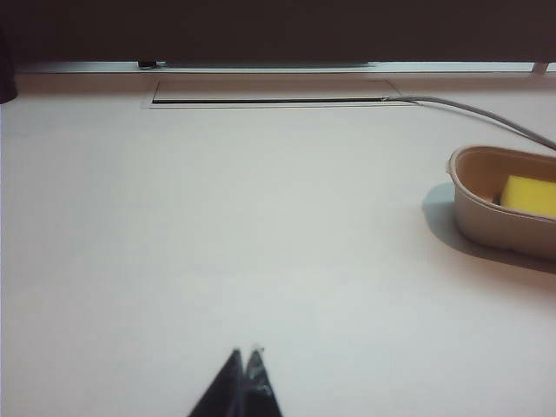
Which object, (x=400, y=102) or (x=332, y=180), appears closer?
(x=332, y=180)

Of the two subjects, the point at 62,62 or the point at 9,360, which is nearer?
the point at 9,360

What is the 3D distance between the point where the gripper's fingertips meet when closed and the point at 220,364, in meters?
0.151

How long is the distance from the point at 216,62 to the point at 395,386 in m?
0.575

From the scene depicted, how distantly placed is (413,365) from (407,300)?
0.051 m

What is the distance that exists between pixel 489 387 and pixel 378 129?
34.9 cm

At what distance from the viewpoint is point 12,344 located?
239 mm

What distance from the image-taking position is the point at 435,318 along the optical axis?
0.266m

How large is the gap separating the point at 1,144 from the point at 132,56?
270 mm

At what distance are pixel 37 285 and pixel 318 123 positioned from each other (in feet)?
1.189

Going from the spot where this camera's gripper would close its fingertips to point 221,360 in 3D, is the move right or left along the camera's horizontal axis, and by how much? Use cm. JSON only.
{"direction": "left", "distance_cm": 2.9}

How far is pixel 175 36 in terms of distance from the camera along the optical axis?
24.40 inches

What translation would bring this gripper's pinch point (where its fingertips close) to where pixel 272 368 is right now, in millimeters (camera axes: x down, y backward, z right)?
(56, -137, 2)

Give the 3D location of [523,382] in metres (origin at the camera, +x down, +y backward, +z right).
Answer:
(0.101, -0.230, 0.139)

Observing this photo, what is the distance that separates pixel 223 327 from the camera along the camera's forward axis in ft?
0.836

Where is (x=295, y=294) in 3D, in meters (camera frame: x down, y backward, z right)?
(0.060, -0.279, 0.007)

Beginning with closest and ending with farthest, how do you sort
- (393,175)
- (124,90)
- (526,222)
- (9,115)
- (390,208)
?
(526,222) → (390,208) → (393,175) → (9,115) → (124,90)

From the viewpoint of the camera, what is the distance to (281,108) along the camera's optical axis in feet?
1.832

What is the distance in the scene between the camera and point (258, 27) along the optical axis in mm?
614

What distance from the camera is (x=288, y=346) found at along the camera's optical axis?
24.5 cm

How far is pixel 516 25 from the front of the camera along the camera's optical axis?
0.616m

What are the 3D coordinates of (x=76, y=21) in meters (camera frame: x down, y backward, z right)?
(-0.284, -0.597, -0.316)

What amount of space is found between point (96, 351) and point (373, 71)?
62.0 centimetres

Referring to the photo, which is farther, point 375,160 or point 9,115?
point 9,115

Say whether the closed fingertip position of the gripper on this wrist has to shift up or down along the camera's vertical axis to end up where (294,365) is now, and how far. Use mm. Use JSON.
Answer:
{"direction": "down", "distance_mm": 54}

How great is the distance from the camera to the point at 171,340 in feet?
0.806

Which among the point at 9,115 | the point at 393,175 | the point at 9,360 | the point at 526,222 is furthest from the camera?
the point at 9,115
